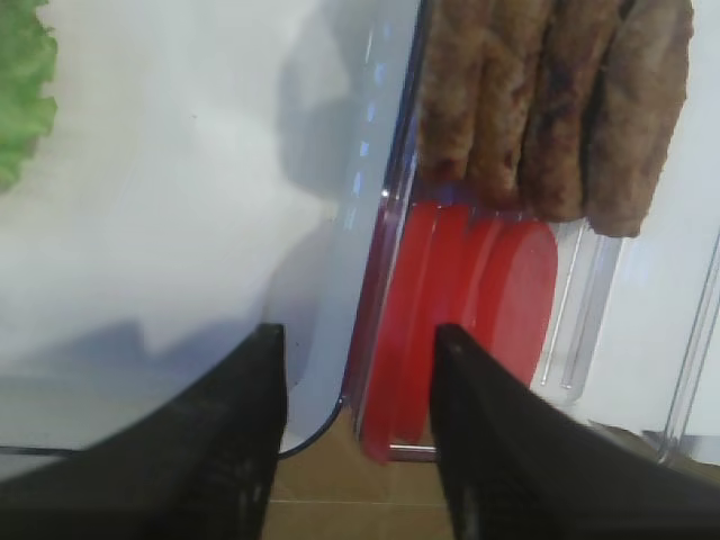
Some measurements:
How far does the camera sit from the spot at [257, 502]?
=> 9.5 centimetres
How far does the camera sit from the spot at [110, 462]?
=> 6.4 centimetres
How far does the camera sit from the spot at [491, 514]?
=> 7.7 centimetres
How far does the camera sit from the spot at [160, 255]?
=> 19.5 centimetres
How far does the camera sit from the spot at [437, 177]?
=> 16.2 centimetres
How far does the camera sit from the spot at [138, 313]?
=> 19.5 centimetres
